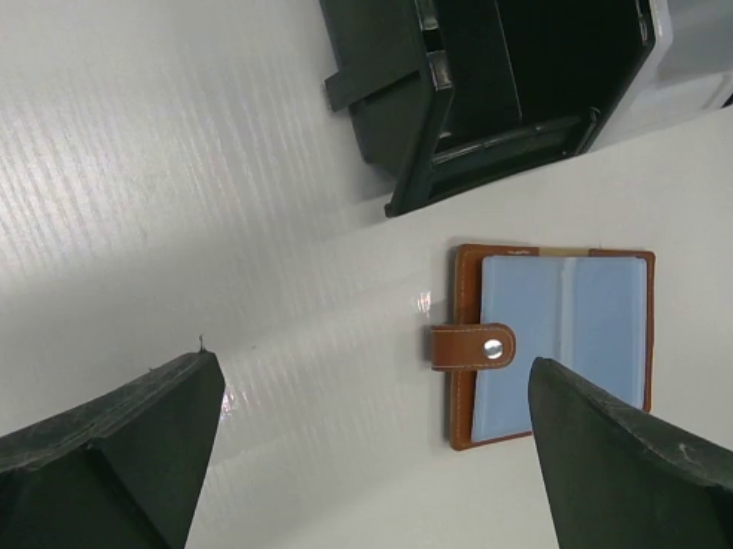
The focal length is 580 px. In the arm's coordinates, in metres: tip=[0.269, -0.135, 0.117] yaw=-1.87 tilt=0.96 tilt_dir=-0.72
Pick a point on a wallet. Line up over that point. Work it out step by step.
Wallet: pixel (574, 308)
Where the gripper would land: (252, 326)
Error right in the picture ≈ 0.180 m
Error up in the picture ≈ 0.004 m
Picture right, in the arm's axes = (cos(yaw), sin(yaw)) = (cos(-1.87), sin(-1.87)) = (-0.295, -0.956)
Picture up, in the arm's axes = (-sin(yaw), cos(yaw)) = (0.956, -0.295)
Move = error right × picture right + error up × picture up = 0.180 × (-0.295, -0.956) + 0.004 × (0.956, -0.295) = (-0.049, -0.173) m
Goal = tip + move = (0.269, -0.135) + (-0.049, -0.173) = (0.220, -0.308) m
Length of the move = √((-0.049)² + (-0.173)²) = 0.180 m
Already lined up (within 0.02 m)? 0.180 ≥ 0.02, so no
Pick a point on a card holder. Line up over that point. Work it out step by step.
Card holder: pixel (469, 347)
Where the gripper would land: (252, 326)
Error right in the picture ≈ 0.094 m
Error up in the picture ≈ -0.011 m
Picture right, in the arm's axes = (cos(yaw), sin(yaw)) = (cos(-1.87), sin(-1.87)) = (-0.295, -0.956)
Picture up, in the arm's axes = (-sin(yaw), cos(yaw)) = (0.956, -0.295)
Move = error right × picture right + error up × picture up = 0.094 × (-0.295, -0.956) + (-0.011) × (0.956, -0.295) = (-0.038, -0.087) m
Goal = tip + move = (0.269, -0.135) + (-0.038, -0.087) = (0.231, -0.222) m
Length of the move = √((-0.038)² + (-0.087)²) = 0.095 m
Already lined up (within 0.02 m)? 0.095 ≥ 0.02, so no
